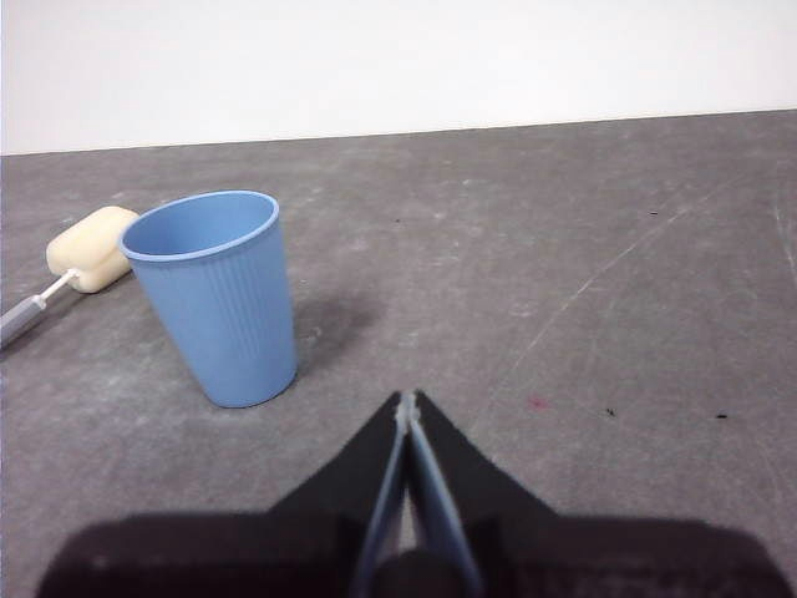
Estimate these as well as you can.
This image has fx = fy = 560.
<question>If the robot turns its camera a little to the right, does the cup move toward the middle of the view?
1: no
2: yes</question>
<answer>1: no</answer>
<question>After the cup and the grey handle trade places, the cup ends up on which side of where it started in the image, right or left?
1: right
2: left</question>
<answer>2: left</answer>
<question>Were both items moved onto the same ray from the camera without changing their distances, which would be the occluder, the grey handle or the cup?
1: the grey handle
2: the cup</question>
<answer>2: the cup</answer>
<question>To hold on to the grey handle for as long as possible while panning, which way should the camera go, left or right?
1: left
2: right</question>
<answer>1: left</answer>
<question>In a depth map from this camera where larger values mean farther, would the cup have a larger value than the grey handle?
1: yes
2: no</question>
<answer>2: no</answer>
